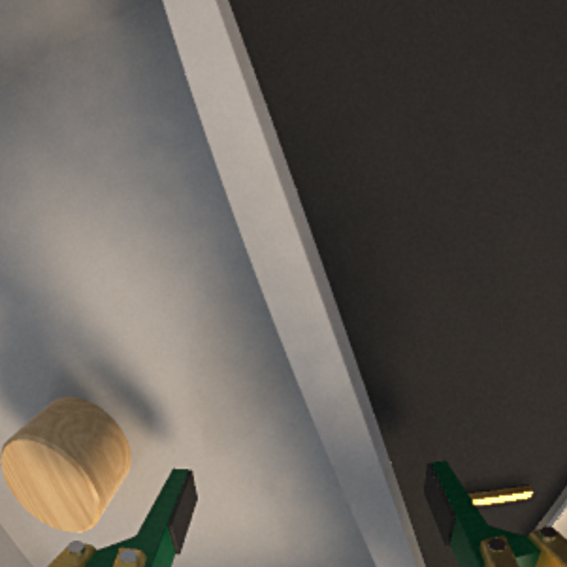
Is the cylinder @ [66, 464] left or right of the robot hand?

Left.

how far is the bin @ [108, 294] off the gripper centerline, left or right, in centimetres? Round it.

Left by 7cm.

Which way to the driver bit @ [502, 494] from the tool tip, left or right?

Right.

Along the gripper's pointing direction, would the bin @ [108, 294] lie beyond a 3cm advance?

Nope.

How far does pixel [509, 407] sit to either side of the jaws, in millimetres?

Right by 75mm.

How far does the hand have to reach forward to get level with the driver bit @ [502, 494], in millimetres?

13mm.

